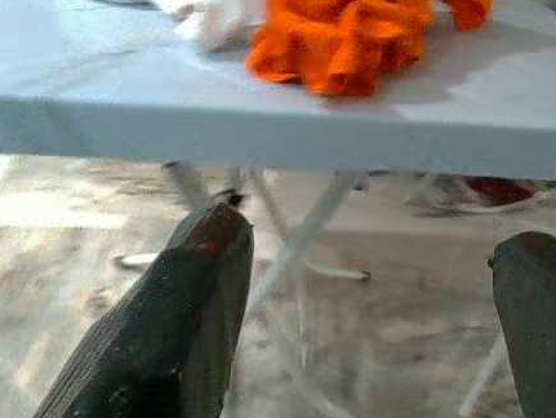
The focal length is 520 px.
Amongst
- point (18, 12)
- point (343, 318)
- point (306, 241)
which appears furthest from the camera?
point (343, 318)

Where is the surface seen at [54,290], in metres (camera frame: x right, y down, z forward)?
(-0.483, 0.180, 1.175)

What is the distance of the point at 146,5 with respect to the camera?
1.479 ft

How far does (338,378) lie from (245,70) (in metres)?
0.816

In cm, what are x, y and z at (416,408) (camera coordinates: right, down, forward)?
(26.8, 38.8, 97.5)

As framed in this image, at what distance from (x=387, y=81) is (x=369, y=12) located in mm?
51

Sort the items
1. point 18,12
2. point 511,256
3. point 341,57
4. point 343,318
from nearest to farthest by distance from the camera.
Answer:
point 511,256, point 341,57, point 18,12, point 343,318

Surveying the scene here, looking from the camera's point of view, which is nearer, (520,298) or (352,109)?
(520,298)

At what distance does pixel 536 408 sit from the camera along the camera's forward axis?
78 mm

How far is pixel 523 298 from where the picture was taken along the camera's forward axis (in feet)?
0.286

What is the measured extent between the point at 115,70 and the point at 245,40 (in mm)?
97

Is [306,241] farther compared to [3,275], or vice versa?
[3,275]

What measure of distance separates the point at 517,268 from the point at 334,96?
25.6 cm

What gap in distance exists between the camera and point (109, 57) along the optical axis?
35.7 centimetres

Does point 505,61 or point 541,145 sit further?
point 505,61

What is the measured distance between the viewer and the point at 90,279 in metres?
1.209

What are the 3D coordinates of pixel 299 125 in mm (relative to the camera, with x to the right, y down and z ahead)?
(14, -49, 312)

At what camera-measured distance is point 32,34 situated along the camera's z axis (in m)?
0.384

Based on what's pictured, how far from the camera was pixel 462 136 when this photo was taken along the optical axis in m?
0.326

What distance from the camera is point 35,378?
1000mm

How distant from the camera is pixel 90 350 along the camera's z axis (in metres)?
0.064

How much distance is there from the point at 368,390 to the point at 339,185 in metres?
0.588

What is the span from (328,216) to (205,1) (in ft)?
0.990
